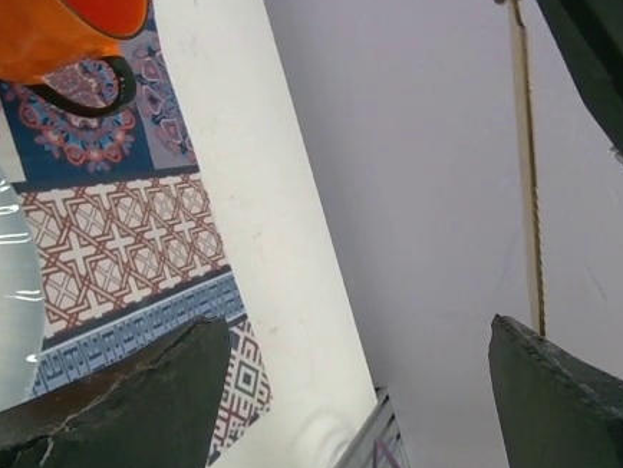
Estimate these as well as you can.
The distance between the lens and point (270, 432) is 0.498 metres.
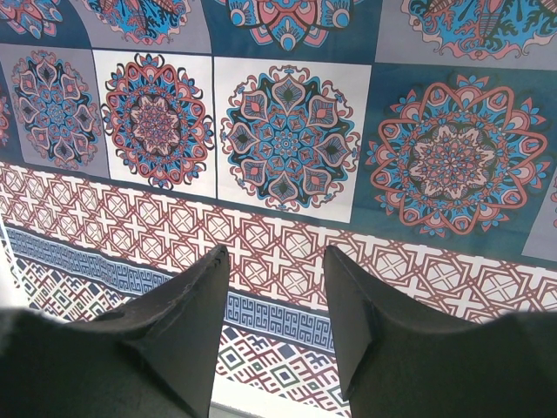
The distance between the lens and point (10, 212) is 0.409 metres.
